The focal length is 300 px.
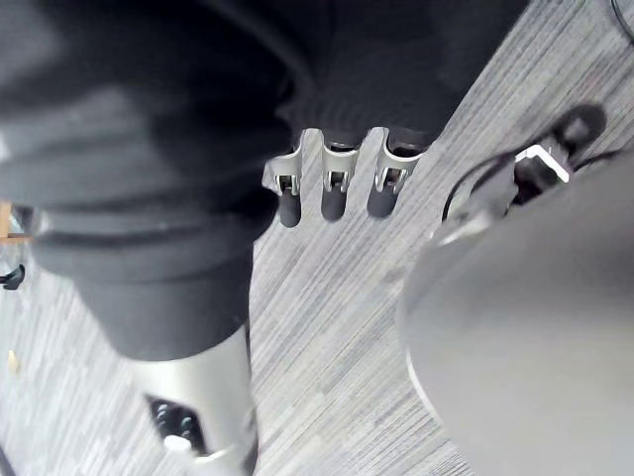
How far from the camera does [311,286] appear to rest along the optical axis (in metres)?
0.683

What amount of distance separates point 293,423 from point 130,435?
952 mm

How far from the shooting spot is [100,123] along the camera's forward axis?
4.1 cm

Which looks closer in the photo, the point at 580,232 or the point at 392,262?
the point at 580,232

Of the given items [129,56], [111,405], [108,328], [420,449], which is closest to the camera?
[129,56]

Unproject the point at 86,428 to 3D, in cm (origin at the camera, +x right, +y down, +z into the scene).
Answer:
(-112.4, 91.8, 148.4)

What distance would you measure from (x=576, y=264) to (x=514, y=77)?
49.1 centimetres

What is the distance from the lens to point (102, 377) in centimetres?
131.3

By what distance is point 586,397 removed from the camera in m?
0.119

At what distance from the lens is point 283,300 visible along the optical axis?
0.727 m

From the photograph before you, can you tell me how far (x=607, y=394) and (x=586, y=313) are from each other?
0.104 feet

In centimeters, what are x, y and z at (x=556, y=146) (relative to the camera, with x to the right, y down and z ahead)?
(37.9, -15.5, 46.0)

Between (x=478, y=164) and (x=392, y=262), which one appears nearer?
(x=478, y=164)

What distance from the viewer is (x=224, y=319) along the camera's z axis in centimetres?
6.4

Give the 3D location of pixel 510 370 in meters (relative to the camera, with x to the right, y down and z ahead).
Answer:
(0.090, 0.056, 0.134)

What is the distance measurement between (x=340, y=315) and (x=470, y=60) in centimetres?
62.3

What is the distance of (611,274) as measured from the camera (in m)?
0.117

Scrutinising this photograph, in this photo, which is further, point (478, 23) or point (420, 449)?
point (420, 449)

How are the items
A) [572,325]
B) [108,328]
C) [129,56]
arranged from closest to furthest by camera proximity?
1. [129,56]
2. [108,328]
3. [572,325]

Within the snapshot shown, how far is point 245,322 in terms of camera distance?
0.070 metres

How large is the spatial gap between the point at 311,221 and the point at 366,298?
20.3 centimetres

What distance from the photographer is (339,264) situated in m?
0.644

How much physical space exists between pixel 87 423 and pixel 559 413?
198.0 centimetres
